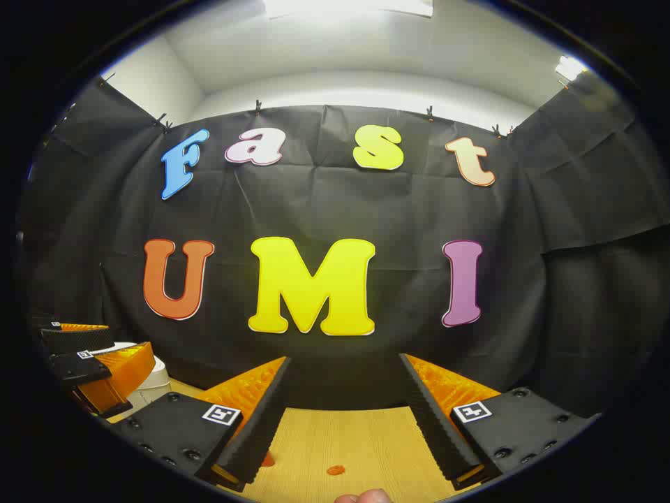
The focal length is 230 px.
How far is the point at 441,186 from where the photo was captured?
2.320ft

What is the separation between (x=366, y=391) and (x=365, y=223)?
0.593 metres

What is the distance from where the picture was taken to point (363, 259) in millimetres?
619

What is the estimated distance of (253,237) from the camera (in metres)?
0.645

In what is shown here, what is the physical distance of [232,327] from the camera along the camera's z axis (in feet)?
1.892

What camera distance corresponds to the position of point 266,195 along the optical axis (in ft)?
2.238

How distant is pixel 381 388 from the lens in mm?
560

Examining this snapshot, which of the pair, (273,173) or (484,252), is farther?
(273,173)

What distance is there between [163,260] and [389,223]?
2.583 feet

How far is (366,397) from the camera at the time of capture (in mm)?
561

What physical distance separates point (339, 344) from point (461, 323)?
14.80 inches

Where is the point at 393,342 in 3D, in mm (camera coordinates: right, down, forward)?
(164, 290, 563)

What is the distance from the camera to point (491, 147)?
77.8cm

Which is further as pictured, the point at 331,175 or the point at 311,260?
the point at 331,175

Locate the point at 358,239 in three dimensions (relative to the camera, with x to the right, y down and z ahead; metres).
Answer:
(0.067, -0.040, 0.638)

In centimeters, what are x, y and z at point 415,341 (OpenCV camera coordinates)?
(23.1, 29.3, 56.5)

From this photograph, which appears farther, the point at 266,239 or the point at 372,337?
the point at 266,239

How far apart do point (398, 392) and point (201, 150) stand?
4.218 feet

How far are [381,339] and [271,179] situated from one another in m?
0.665

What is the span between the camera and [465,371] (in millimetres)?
545

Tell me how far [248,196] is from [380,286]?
1.718 feet
